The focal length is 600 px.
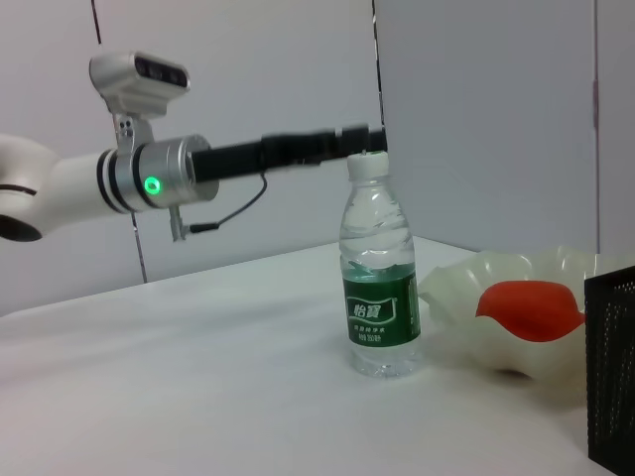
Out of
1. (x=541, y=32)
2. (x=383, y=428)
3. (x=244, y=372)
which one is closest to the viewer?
(x=383, y=428)

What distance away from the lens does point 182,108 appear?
0.852m

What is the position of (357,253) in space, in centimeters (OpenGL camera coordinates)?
(2.6, -1.1, -46.2)

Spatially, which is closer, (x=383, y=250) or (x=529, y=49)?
(x=383, y=250)

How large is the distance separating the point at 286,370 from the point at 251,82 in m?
0.503

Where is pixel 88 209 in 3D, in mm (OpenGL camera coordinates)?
(-204, 26, -524)

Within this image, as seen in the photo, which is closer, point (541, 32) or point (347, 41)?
point (541, 32)

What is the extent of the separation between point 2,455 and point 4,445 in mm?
14

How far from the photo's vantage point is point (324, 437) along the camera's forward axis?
406 mm

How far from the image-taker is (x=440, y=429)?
1.313 ft

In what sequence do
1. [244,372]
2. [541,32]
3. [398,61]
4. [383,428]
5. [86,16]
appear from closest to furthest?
[383,428], [244,372], [541,32], [86,16], [398,61]

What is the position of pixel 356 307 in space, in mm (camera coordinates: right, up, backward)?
(25, -54, -471)

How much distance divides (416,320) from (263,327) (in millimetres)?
198

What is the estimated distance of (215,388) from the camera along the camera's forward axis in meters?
0.497

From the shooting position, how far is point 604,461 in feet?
1.118

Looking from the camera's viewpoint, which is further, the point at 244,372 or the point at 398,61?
the point at 398,61

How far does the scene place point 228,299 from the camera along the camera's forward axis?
0.730 m

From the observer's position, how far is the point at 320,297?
697 mm

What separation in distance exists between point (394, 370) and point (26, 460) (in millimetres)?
272

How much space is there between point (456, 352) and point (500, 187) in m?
0.303

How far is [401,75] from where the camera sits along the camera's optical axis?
892mm

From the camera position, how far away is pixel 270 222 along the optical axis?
0.930 m

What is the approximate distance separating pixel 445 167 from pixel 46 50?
548mm
